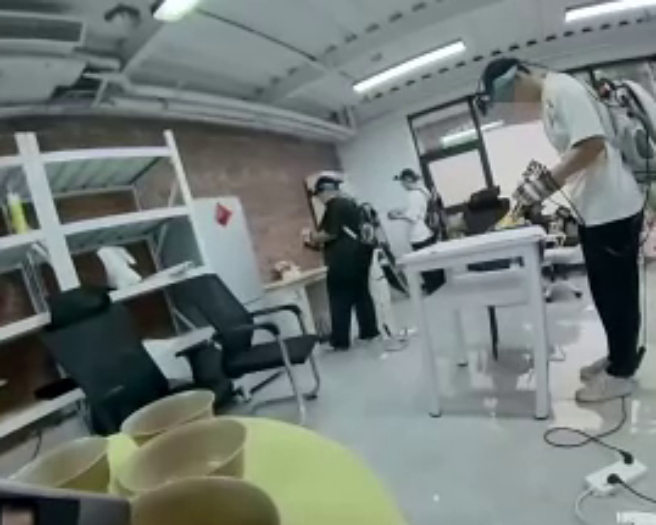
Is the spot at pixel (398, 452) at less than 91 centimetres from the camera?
No
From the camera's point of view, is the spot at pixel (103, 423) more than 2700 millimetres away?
No
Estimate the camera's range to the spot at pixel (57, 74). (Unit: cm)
207.9 centimetres
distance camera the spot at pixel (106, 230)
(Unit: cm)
208.5 centimetres
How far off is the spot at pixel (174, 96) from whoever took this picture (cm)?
302.8 centimetres
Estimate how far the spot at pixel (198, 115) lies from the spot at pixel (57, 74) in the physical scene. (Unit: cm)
147.0 centimetres
